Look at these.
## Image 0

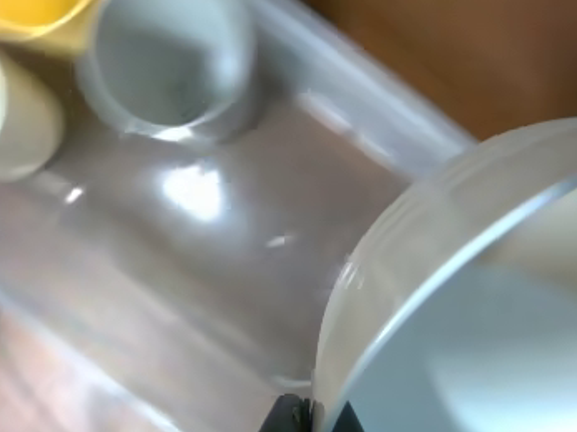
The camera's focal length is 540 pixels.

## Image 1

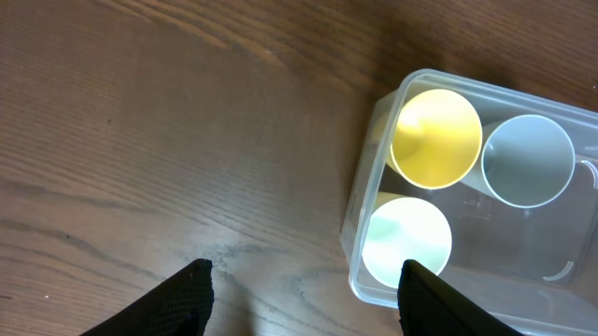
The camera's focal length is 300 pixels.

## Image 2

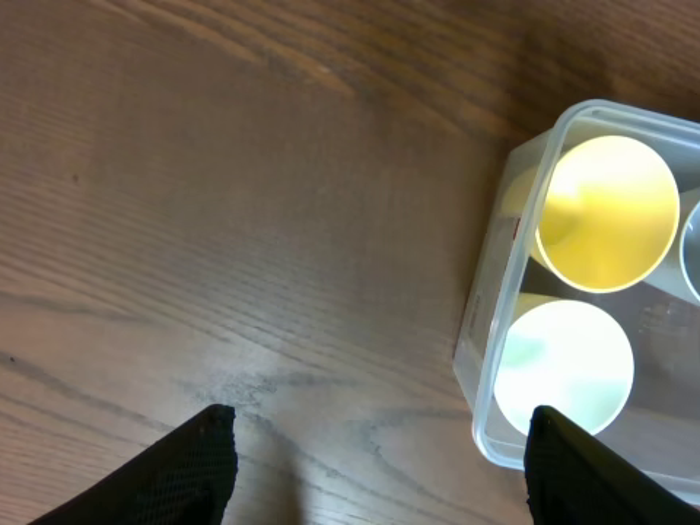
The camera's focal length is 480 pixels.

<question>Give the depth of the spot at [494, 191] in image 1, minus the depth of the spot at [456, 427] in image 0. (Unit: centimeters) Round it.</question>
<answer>14 centimetres</answer>
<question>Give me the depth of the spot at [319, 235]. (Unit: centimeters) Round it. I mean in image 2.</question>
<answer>about 32 centimetres</answer>
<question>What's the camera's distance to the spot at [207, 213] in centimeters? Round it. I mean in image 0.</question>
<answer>about 34 centimetres</answer>
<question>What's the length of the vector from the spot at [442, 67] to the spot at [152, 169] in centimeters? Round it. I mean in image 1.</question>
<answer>about 32 centimetres</answer>
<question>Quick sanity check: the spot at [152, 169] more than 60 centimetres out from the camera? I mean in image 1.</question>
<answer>no</answer>
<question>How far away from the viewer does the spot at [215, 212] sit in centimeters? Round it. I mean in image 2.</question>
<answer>about 31 centimetres</answer>
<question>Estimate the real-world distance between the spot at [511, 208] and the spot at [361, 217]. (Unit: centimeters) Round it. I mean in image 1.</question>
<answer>about 22 centimetres</answer>
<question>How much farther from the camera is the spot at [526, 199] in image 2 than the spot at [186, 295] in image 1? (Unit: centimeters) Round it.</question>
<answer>16 centimetres</answer>
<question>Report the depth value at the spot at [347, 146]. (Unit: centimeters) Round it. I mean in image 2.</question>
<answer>about 31 centimetres</answer>
